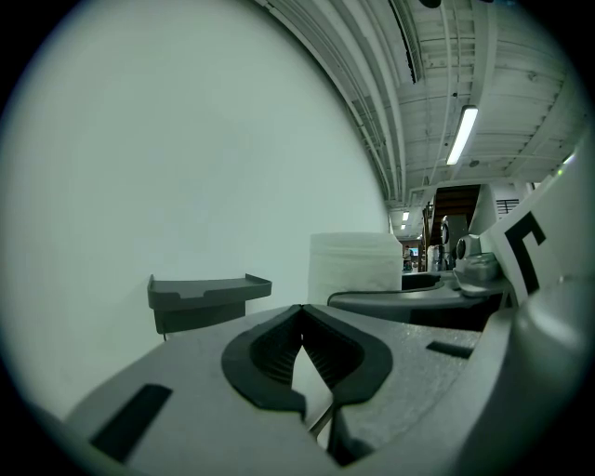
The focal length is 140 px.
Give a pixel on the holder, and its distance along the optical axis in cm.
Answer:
(206,300), 13.5 cm

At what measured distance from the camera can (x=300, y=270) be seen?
428 millimetres

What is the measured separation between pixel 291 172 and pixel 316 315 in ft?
1.372

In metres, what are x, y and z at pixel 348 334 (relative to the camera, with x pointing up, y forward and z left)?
(-0.050, 0.062, -0.025)

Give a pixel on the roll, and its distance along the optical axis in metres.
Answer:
(353, 263), 0.103 metres

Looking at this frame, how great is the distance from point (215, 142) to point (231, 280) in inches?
10.91

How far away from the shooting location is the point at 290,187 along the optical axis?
0.409 meters

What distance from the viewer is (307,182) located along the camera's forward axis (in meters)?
0.482

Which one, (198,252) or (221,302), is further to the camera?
(198,252)

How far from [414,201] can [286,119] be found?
434.4 centimetres

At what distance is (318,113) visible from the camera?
61.8 cm

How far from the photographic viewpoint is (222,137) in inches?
9.48

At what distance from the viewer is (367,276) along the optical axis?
10.0 centimetres

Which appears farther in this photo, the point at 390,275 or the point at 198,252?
the point at 198,252

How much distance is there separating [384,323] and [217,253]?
26.3 centimetres

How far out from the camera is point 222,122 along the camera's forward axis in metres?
0.237

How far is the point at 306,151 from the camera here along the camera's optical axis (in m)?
0.492

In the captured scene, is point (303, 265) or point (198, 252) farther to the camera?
point (303, 265)

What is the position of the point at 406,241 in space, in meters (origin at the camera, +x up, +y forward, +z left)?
(-0.166, 5.103, -4.573)
